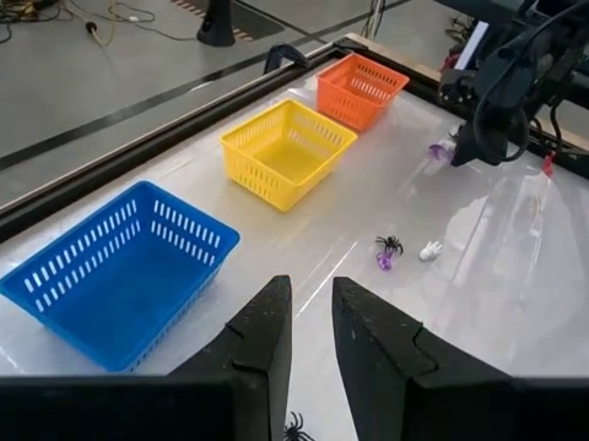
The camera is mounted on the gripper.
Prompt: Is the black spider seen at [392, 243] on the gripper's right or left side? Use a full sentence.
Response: Relative to my fingers, the black spider seen at [392, 243] is on my right.

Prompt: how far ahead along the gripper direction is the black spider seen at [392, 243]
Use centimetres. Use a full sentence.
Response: The gripper's remaining advance to be level with the black spider seen at [392, 243] is 33.3 cm.

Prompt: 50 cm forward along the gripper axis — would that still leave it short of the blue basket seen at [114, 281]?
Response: Nope

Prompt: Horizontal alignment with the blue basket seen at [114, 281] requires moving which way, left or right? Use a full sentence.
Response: To bring the tool in line with the blue basket seen at [114, 281], nudge it left.

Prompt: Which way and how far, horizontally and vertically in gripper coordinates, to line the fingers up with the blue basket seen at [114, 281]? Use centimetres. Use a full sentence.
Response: To center the blue basket seen at [114, 281] on the tool axis, the gripper moves 15.7 cm left and 11.4 cm down.

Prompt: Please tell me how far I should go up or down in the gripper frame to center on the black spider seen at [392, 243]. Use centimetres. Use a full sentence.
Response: The up/down offset of the black spider seen at [392, 243] from the tool axis, in the end effector's frame, is 12.3 cm down.

